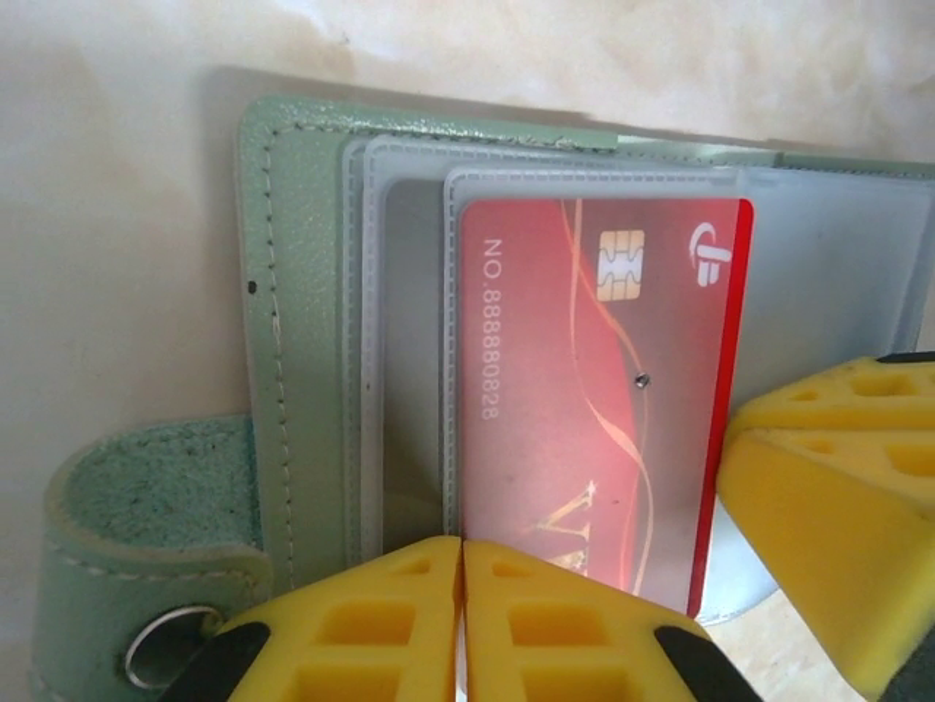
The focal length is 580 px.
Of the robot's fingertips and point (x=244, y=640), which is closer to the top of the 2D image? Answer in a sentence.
The robot's fingertips are nearer the top of the 2D image than point (x=244, y=640).
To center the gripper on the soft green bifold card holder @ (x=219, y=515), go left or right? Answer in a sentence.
With the gripper as reference, the soft green bifold card holder sits to the left.
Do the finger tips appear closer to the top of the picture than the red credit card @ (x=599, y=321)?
No.
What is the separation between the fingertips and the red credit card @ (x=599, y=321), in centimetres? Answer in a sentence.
The gap between the jaw tips and the red credit card is about 4.6 centimeters.
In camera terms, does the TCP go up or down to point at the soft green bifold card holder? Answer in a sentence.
For the fingers to point right at the soft green bifold card holder, the wrist-cam view says move up.
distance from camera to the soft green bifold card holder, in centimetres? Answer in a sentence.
The scene depth at the soft green bifold card holder is 7.9 centimeters.
